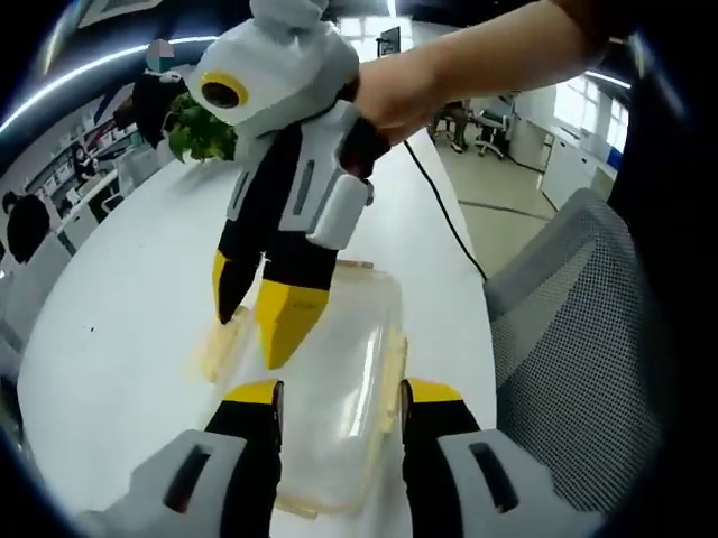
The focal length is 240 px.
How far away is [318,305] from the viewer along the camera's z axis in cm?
10.8

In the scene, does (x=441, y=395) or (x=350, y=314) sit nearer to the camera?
(x=441, y=395)

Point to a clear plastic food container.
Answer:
(337, 382)

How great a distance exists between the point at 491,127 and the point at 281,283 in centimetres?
375.7

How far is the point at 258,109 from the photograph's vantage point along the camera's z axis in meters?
0.089

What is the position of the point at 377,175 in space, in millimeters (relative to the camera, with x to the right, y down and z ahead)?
(48, -197, 458)

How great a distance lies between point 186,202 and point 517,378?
0.702 m

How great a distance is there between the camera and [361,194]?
0.101 m

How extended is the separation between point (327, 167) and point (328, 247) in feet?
0.112

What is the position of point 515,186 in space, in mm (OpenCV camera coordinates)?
(1832, -960, 2108)

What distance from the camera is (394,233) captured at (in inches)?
12.88

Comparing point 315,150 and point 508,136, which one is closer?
point 315,150

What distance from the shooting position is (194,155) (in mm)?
529

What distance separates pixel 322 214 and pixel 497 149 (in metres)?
3.582

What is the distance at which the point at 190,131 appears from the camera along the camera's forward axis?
0.408 m

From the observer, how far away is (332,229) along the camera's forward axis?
9.7 centimetres

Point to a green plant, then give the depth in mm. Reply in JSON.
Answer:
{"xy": [202, 133], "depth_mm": 430}

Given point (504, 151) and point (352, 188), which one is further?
point (504, 151)

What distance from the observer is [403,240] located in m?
0.318

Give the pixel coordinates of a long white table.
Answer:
(135, 303)
